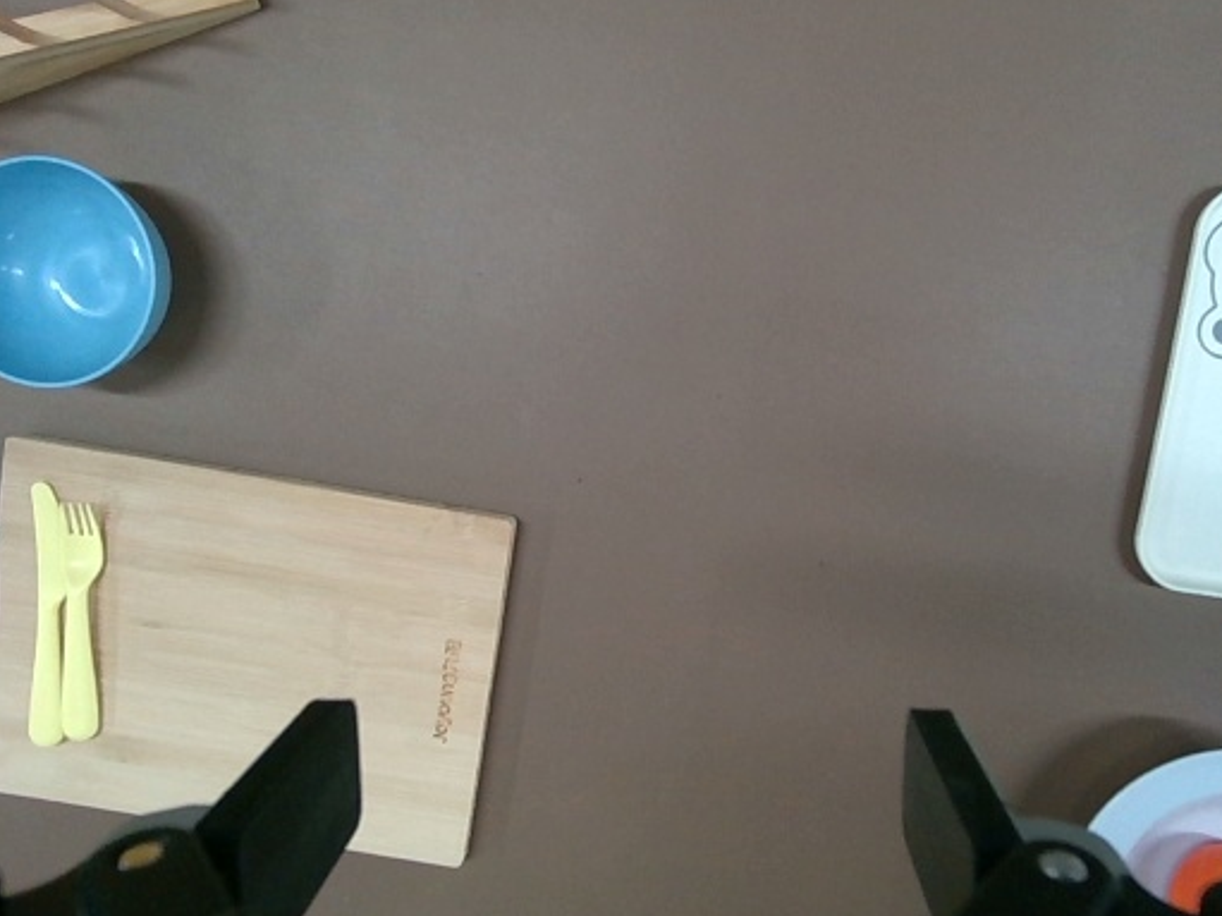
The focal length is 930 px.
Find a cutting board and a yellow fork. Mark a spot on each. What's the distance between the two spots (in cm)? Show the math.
Cutting board: at (257, 596), depth ≈ 59.8 cm
Yellow fork: at (80, 529), depth ≈ 59.0 cm
Gap in the image plane ≈ 11.9 cm
Depth gap = 59.8 − 59.0 = 0.8 cm
Total distance = √(gap in the image plane² + depth gap²) = √(11.9² + 0.8²) = 11.9 cm
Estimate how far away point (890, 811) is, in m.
0.63
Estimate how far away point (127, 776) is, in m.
0.61
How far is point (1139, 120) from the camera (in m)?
0.59
